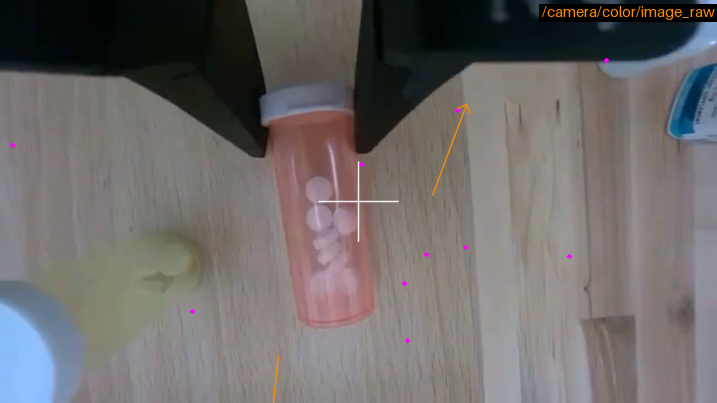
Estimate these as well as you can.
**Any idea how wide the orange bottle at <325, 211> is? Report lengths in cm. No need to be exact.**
2 centimeters.

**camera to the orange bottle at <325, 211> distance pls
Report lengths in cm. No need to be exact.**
10 centimeters.

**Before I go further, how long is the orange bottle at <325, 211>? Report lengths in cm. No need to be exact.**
7 centimeters.

